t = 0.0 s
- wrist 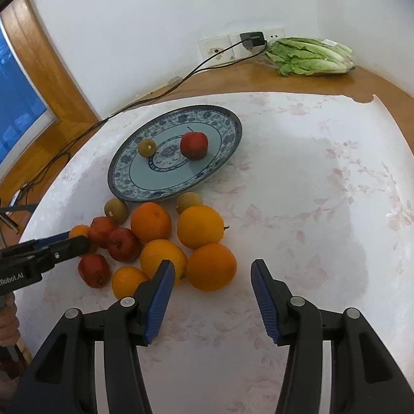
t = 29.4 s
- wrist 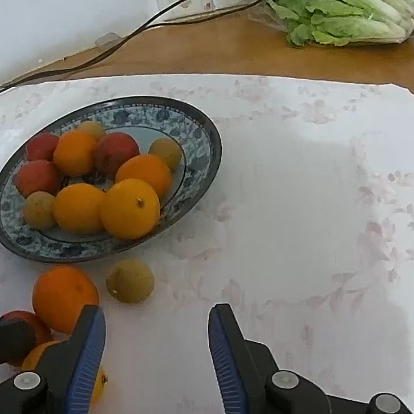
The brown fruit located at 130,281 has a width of one inch.
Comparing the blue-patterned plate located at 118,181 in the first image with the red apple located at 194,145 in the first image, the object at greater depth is the blue-patterned plate.
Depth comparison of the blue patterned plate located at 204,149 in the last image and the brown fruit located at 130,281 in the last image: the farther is the blue patterned plate.
